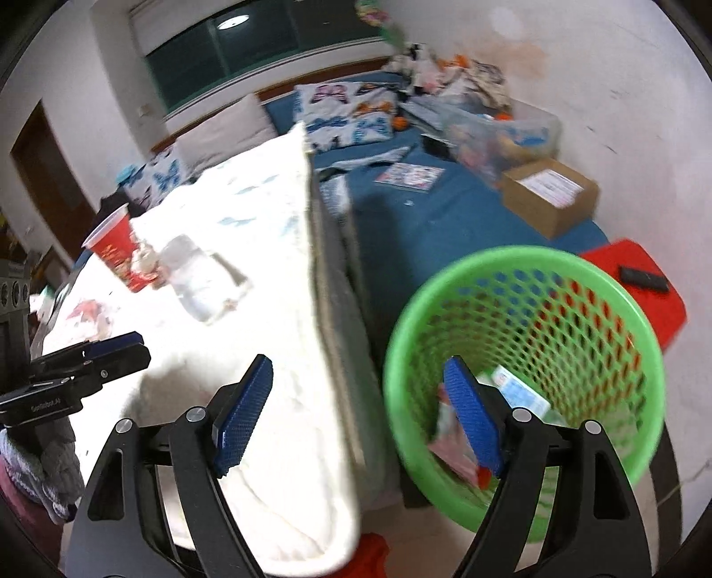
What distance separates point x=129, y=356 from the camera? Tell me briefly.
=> I'd say 133 millimeters.
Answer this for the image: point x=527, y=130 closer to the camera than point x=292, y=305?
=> No
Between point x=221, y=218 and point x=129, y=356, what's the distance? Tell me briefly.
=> 294 millimeters or so.
